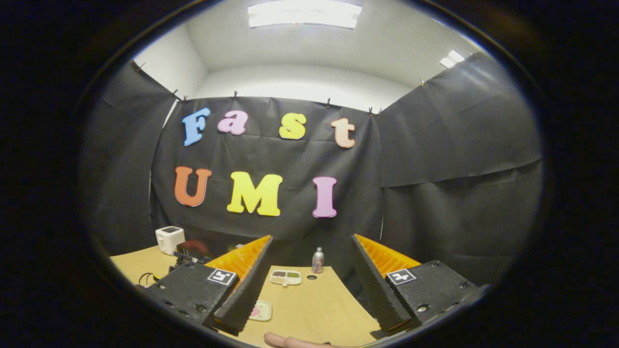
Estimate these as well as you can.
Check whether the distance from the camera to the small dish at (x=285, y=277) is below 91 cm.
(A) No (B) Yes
B
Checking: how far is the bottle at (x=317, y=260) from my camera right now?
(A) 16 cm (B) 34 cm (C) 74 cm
C
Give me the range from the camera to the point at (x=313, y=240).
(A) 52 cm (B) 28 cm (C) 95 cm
C
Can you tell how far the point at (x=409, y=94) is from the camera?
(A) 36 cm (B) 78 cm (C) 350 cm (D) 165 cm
B
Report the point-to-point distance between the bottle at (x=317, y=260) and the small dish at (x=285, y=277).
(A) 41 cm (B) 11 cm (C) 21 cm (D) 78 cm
C
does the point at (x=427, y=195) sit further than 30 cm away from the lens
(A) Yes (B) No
A
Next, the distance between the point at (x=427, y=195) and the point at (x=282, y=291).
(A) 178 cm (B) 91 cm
B
